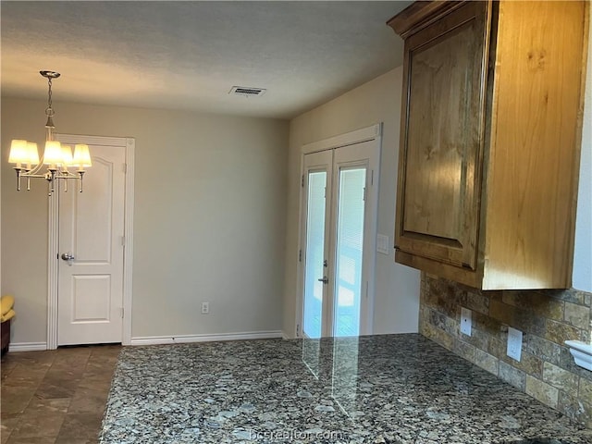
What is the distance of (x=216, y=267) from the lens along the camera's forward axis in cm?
500

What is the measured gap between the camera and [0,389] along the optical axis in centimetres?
375

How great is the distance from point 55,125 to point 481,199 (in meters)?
4.14

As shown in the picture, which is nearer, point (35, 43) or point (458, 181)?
point (458, 181)

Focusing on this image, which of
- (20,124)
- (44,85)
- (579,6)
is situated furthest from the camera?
(20,124)

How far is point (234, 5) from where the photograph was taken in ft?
6.57

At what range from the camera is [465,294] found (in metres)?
2.12

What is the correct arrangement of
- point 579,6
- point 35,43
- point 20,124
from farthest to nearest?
point 20,124 > point 35,43 > point 579,6

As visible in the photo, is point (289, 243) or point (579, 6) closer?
point (579, 6)

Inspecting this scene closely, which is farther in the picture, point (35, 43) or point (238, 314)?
point (238, 314)

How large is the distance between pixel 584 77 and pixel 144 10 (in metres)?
1.71

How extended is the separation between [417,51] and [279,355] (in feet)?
4.42

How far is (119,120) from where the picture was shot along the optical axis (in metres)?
4.62

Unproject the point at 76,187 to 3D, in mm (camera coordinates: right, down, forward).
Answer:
(-2075, -328, 4613)

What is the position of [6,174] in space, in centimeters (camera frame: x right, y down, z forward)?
(-263, -43, 443)

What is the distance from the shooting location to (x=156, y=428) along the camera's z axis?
4.48ft

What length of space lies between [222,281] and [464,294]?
3276mm

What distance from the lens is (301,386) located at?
5.63ft

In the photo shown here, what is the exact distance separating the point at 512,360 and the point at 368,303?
55.0 inches

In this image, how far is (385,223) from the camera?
3.00 meters

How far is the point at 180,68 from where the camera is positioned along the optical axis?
304 cm

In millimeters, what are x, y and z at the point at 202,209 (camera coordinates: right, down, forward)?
(-944, -126, 4914)

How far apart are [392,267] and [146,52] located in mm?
1864
